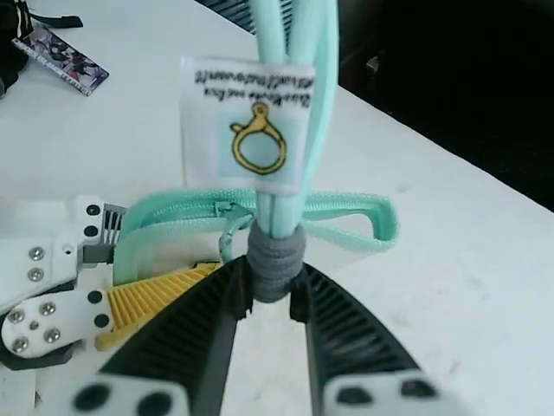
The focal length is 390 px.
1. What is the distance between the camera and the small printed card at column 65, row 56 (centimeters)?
The small printed card at column 65, row 56 sits about 46.4 cm away.
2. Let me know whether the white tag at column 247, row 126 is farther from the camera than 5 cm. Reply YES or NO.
YES
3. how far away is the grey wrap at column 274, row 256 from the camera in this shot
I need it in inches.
Depth: 4.7 in.
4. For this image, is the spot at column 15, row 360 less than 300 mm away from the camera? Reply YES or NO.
YES
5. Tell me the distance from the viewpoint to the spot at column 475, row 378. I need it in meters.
It's roughly 0.352 m from the lens.
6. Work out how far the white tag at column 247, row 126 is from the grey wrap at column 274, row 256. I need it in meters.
The distance is about 0.045 m.
